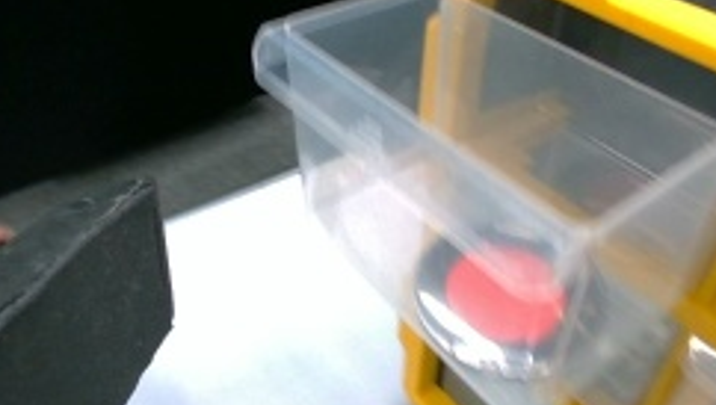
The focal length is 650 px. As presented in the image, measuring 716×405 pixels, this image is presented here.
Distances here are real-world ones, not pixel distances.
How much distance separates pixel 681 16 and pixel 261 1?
1.535 metres

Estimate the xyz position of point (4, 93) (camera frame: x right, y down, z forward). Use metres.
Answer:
(-0.716, -0.226, 1.370)

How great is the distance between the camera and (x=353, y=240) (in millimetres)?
218

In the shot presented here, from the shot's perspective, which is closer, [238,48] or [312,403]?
[312,403]

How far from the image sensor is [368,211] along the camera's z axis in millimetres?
200

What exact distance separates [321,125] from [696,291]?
0.458ft

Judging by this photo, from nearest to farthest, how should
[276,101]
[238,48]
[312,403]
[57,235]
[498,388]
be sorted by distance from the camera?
[57,235]
[498,388]
[312,403]
[238,48]
[276,101]

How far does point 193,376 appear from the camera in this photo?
44.5 cm

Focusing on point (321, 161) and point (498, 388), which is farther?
point (321, 161)

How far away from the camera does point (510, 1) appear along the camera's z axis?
241 millimetres

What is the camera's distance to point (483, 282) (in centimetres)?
16.6

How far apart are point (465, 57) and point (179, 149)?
1.611m

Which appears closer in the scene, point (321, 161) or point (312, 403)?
point (321, 161)

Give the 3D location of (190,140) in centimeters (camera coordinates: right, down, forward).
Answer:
(-44.8, -17.1, 179.0)

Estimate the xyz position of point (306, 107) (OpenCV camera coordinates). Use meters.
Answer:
(-0.014, -0.027, 0.186)

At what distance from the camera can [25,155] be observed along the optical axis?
1.484 metres

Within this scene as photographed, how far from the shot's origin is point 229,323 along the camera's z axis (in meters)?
0.480

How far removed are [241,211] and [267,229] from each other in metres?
0.034

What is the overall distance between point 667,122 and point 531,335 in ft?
0.241

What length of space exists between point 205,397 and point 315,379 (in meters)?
0.070

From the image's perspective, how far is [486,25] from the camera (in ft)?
0.713

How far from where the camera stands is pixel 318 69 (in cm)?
18.2

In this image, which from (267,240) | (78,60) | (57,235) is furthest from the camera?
(78,60)
